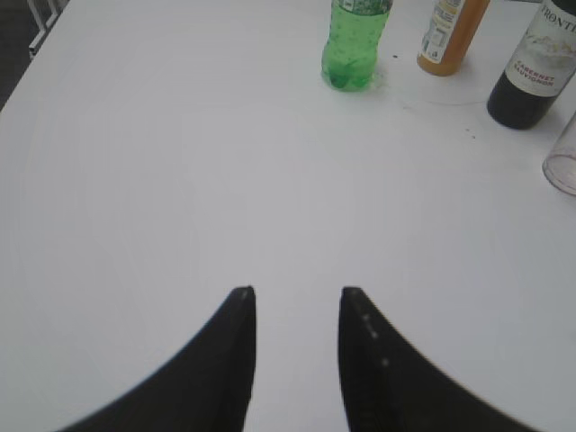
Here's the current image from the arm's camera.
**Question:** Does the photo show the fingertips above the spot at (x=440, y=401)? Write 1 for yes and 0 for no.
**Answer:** 1

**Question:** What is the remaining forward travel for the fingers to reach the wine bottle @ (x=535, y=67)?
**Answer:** 30.8cm

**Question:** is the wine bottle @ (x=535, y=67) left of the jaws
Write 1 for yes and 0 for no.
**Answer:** 0

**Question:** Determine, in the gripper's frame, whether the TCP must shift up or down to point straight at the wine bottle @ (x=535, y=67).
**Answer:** up

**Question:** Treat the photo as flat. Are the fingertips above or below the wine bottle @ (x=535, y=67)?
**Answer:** below

